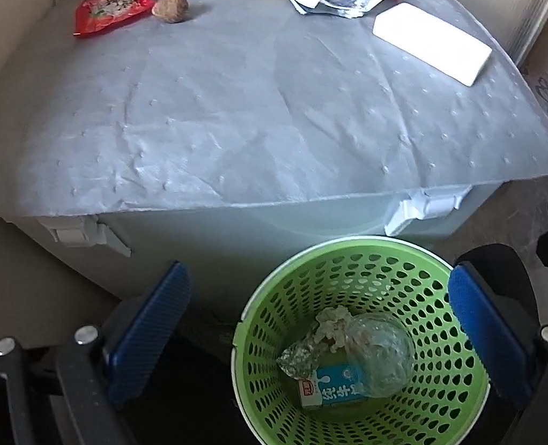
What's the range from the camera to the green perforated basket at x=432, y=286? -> 347mm
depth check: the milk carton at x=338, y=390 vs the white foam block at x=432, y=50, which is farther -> the milk carton
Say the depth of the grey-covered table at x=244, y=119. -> 205mm
